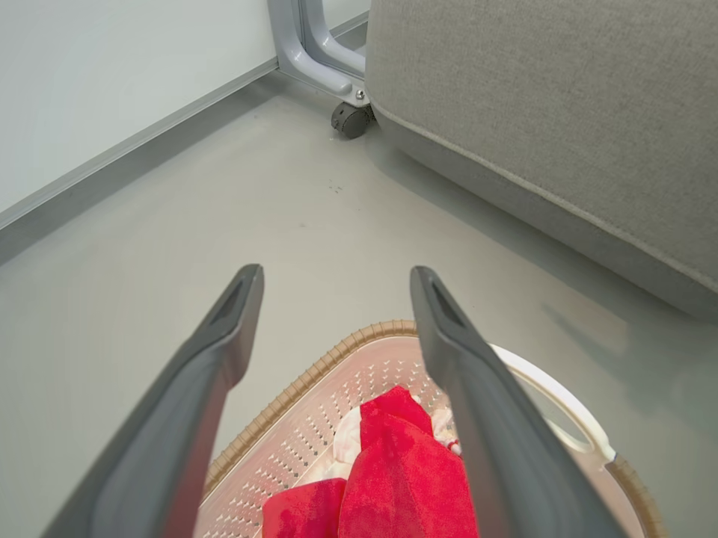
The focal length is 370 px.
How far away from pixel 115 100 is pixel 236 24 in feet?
0.683

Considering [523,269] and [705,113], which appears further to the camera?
[523,269]

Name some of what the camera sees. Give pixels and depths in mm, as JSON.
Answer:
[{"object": "castor", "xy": [349, 118], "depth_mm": 565}, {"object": "metal baseboard", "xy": [34, 202], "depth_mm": 424}, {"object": "basket", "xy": [297, 395], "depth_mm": 243}, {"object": "clothing", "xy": [401, 471], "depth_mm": 261}]

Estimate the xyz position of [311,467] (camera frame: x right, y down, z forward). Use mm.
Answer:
(-39, 164, 305)

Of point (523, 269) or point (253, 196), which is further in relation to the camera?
point (253, 196)

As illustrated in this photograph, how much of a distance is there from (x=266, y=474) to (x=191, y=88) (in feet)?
1.689

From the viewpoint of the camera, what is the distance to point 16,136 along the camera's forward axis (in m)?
0.371

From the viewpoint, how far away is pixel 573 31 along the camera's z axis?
0.281 m

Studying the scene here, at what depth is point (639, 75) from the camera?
27.0cm

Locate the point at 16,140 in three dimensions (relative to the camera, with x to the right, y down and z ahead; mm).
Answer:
(-391, -147, 372)

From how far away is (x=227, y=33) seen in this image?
1.661ft

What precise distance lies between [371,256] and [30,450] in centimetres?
41.3

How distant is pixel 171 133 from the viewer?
58.6 cm

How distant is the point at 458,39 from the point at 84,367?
1.654 feet

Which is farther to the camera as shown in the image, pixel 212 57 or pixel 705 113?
pixel 212 57

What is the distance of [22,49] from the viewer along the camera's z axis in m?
0.333

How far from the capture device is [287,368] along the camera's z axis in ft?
1.260

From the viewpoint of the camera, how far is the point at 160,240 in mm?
468
